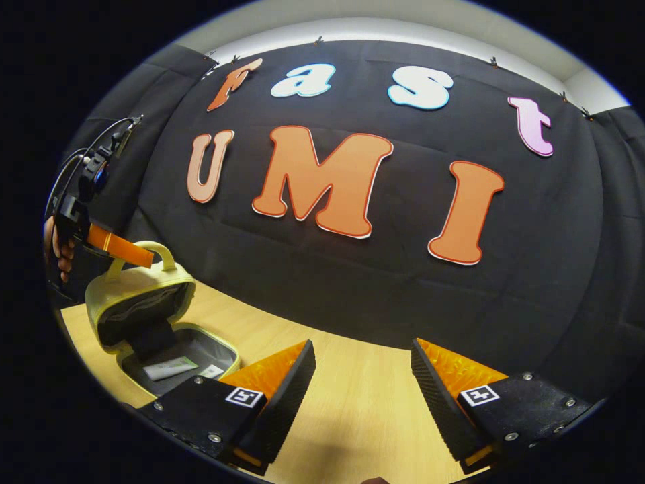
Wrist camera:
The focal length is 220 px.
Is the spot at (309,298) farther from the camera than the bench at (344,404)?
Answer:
Yes
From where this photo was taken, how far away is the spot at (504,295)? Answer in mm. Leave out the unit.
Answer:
432
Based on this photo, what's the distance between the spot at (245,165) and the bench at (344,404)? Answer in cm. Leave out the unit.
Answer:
77.4
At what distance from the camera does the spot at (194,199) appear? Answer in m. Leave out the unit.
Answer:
0.712
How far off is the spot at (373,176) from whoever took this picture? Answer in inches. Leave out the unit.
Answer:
19.7
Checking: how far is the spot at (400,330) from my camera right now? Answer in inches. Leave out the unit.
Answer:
21.8
